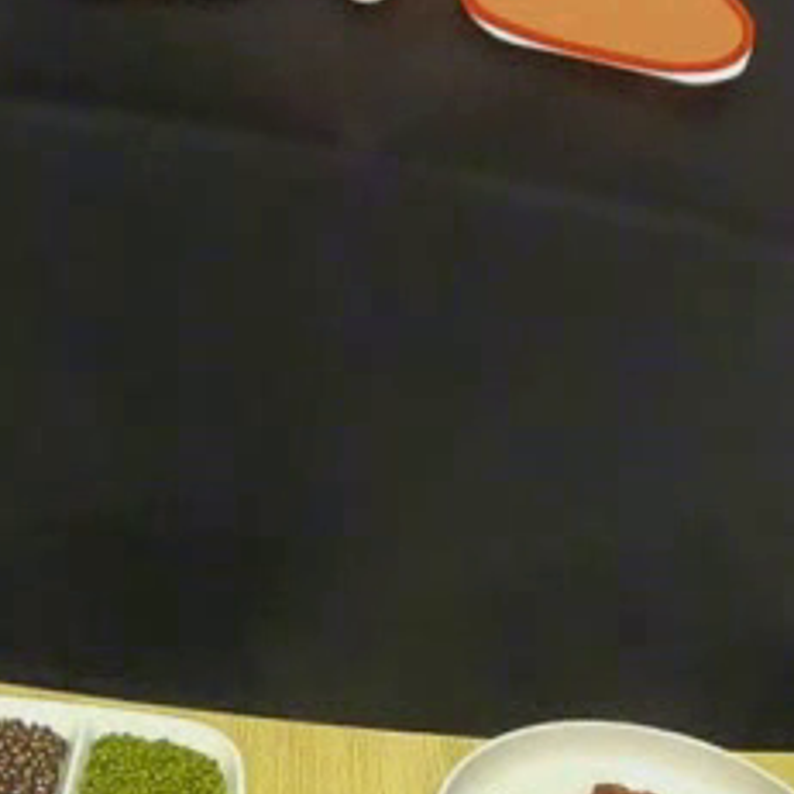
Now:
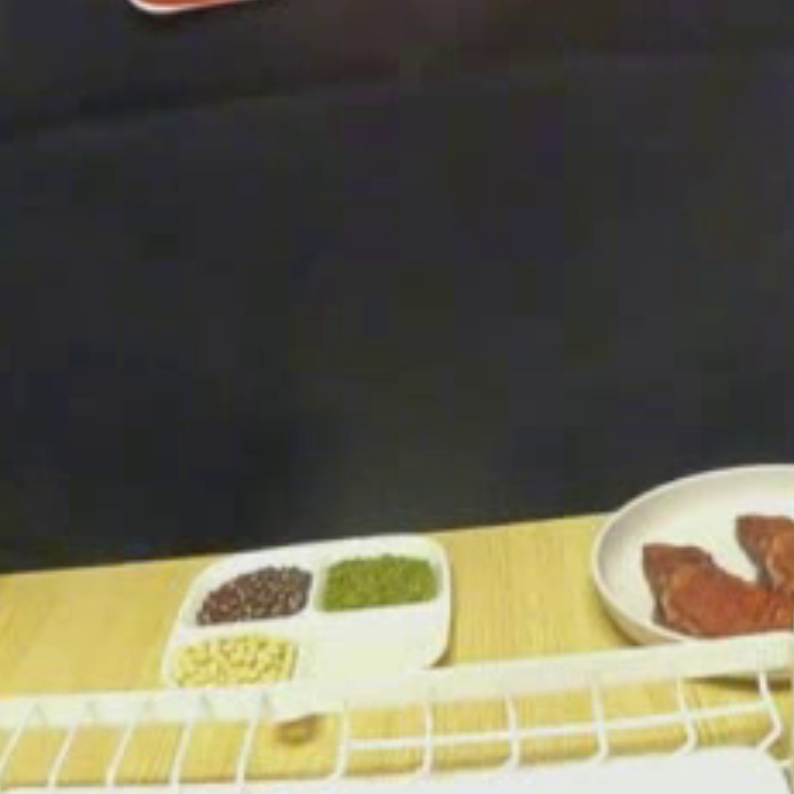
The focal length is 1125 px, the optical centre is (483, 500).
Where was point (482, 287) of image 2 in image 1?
[342, 422]
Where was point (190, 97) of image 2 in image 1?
[76, 95]
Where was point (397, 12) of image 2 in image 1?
[369, 63]
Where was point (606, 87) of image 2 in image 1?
[578, 224]
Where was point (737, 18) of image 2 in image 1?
[752, 189]
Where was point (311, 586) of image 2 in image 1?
[66, 766]
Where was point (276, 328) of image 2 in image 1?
[75, 408]
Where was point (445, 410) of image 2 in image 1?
[246, 554]
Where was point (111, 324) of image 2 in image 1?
out of view
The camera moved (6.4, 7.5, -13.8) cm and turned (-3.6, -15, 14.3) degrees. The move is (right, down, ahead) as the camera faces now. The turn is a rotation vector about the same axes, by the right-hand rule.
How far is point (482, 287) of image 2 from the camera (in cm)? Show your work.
Match in image 1: (342, 422)
Lens distortion: too large to triangulate
Depth by eye ≈ 71.4 cm
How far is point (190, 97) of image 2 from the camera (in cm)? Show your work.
Match in image 1: (76, 95)
Lens distortion: too large to triangulate
Depth by eye ≈ 66.0 cm
